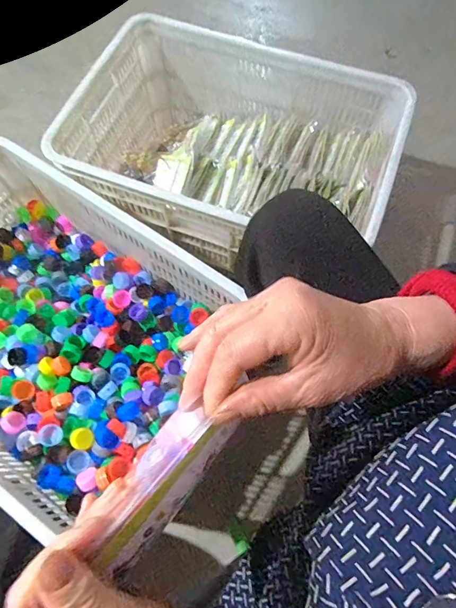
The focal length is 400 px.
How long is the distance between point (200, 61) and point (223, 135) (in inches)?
6.34

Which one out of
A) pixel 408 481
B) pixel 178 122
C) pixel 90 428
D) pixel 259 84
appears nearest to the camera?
pixel 408 481

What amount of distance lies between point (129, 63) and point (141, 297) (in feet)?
1.71

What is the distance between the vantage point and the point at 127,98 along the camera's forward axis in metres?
0.92

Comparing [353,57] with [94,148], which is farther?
[353,57]

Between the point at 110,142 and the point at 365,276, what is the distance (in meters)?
0.69

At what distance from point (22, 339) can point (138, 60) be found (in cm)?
64.9

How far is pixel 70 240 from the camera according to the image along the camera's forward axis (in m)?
0.83

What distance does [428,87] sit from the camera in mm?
1243

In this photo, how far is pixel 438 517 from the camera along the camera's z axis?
18.5 centimetres

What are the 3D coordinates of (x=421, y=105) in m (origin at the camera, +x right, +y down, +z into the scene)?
(0.623, -0.638, 1.300)

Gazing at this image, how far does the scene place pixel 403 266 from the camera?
0.99 meters

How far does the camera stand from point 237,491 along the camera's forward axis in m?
0.79

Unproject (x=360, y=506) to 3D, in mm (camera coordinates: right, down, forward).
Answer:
(69, 106, 211)

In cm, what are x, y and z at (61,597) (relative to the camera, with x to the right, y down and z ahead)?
(-7.5, 13.3, 18.3)

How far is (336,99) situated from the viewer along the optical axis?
0.85m

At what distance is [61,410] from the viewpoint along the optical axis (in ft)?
2.15

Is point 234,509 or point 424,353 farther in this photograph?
point 234,509

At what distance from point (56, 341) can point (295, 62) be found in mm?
706

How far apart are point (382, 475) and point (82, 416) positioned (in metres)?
0.55

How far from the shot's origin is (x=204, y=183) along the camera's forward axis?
89.6cm

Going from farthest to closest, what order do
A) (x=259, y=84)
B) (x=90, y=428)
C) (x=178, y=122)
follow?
(x=178, y=122)
(x=259, y=84)
(x=90, y=428)

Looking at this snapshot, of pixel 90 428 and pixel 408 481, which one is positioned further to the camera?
pixel 90 428
